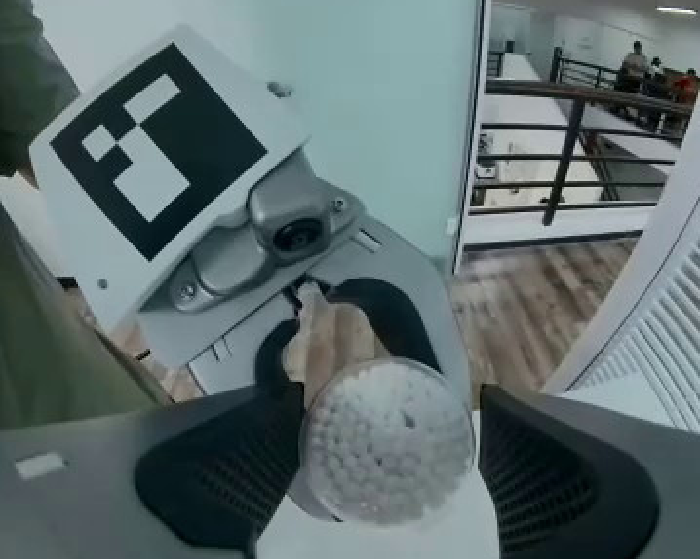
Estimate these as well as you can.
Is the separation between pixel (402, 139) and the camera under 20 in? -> Nope
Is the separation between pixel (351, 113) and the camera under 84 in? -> Yep
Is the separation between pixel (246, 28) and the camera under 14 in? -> Nope
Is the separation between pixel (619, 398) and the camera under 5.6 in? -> Nope
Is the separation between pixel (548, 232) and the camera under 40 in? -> Nope
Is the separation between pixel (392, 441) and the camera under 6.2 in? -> Yep
